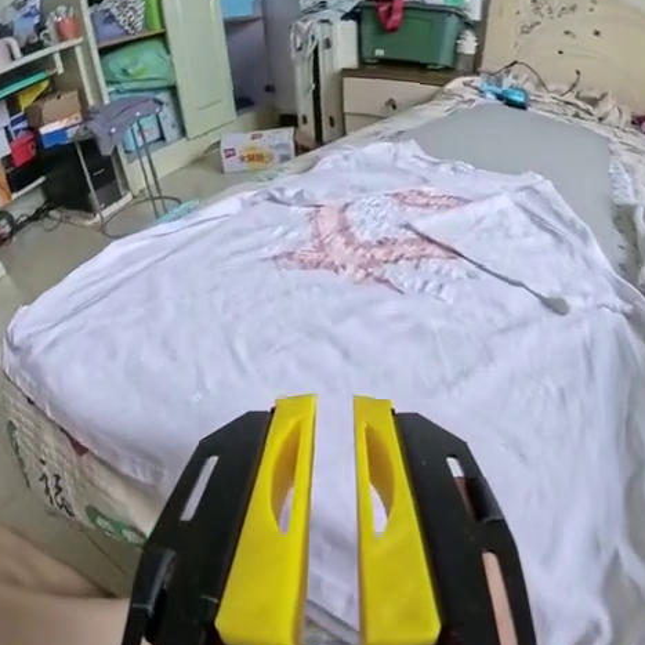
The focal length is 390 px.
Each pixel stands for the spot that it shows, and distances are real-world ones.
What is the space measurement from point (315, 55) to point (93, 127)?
127.4cm

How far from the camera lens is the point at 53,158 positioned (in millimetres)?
1897

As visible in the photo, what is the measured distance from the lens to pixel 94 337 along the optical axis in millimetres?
371

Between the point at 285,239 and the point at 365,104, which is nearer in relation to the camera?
the point at 285,239

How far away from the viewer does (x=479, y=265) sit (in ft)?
1.419

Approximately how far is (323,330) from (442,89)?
6.172ft

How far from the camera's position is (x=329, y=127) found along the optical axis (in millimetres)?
2302

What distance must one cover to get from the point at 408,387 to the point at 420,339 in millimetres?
60

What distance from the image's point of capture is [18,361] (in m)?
0.378

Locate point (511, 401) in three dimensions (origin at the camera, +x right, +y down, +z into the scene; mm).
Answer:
(152, 58, 285)

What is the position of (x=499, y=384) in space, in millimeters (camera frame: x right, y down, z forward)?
(146, 47, 298)

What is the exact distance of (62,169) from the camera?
6.287 feet

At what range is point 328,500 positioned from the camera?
228 millimetres

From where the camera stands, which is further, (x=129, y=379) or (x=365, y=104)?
(x=365, y=104)

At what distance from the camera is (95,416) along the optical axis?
0.302 meters

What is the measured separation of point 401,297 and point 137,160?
2.392 metres

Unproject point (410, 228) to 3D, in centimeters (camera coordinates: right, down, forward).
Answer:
(11.4, -12.4, 50.1)

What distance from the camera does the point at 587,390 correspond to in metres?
0.290

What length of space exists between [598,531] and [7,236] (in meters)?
2.987

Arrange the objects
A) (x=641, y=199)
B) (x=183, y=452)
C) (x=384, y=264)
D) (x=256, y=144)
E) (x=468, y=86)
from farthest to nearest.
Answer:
(x=256, y=144) > (x=468, y=86) > (x=641, y=199) > (x=384, y=264) > (x=183, y=452)

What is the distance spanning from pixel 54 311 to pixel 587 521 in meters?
0.574

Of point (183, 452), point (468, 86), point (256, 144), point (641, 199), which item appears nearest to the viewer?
point (183, 452)

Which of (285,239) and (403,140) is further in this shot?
(403,140)
